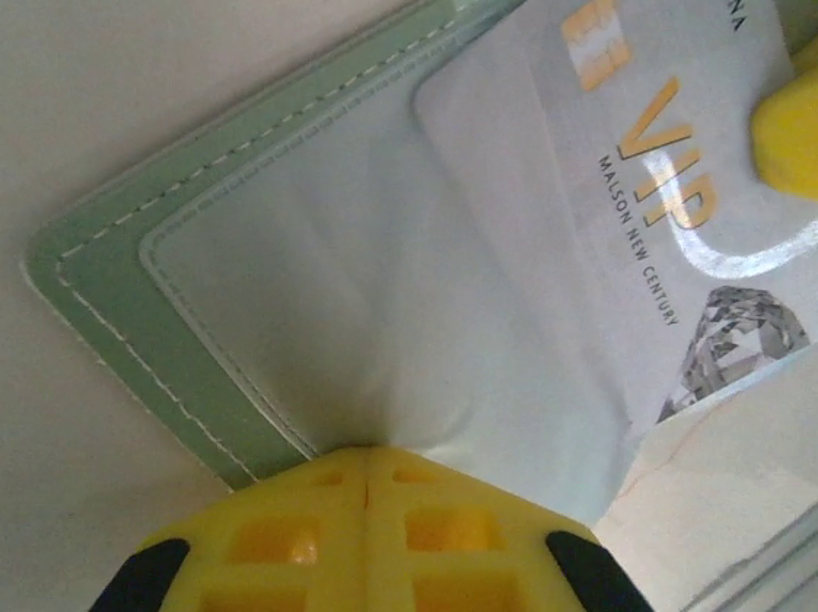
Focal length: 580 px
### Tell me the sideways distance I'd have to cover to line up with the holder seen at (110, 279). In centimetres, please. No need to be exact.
Left by 3cm.

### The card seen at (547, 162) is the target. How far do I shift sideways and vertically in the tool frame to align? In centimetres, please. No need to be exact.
Right by 3cm; up by 5cm.

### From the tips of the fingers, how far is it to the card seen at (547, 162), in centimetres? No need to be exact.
6cm.

